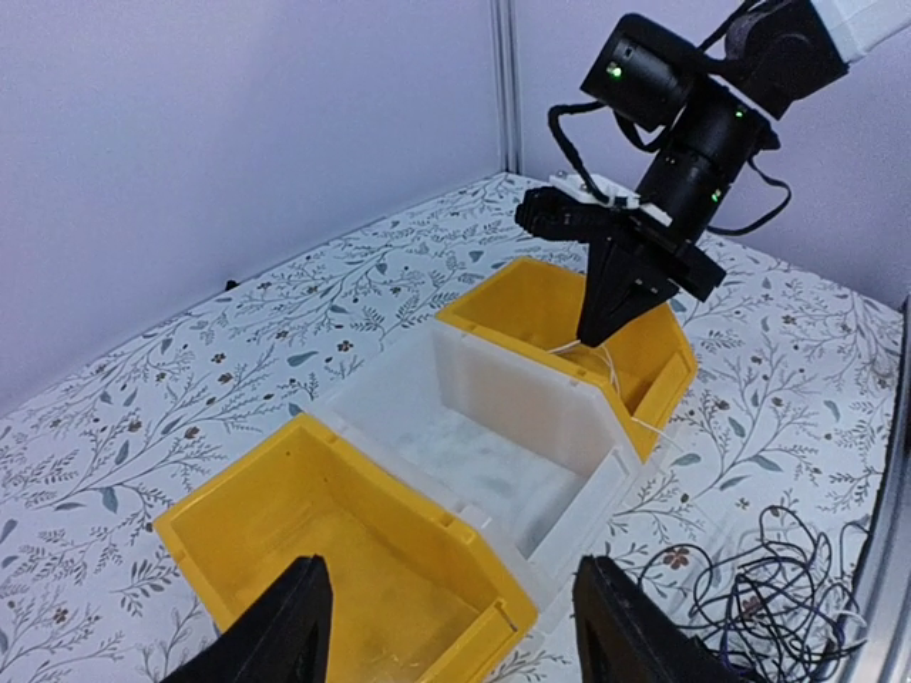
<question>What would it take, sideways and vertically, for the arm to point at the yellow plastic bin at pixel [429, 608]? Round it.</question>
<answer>Left by 1 centimeter, down by 17 centimeters.</answer>
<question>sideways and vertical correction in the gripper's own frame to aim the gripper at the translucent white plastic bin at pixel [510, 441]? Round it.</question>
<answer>You'd move 4 centimeters right and 14 centimeters down.</answer>
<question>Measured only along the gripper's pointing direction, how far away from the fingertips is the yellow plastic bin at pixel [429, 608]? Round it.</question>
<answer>~10 centimeters.</answer>
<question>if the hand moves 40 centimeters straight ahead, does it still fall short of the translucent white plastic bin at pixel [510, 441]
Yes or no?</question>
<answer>No.</answer>
